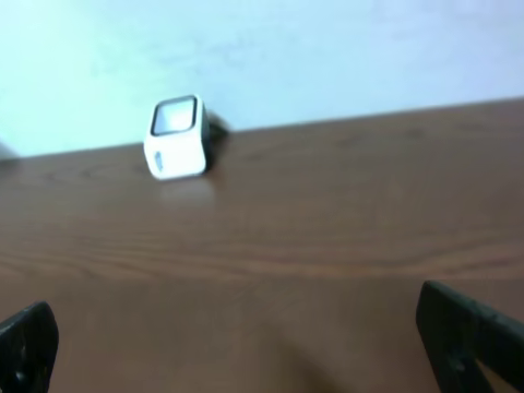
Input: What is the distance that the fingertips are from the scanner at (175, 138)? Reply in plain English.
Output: Measured at the fingertips, my distance to the scanner at (175, 138) is 16.4 inches.
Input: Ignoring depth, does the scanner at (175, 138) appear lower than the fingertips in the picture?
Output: No.
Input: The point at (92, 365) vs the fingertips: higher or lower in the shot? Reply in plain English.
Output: In the shot, the point at (92, 365) appears lower than the fingertips.
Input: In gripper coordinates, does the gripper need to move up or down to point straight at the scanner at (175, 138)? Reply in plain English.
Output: In the gripper frame, the vertical direction toward the scanner at (175, 138) is down.
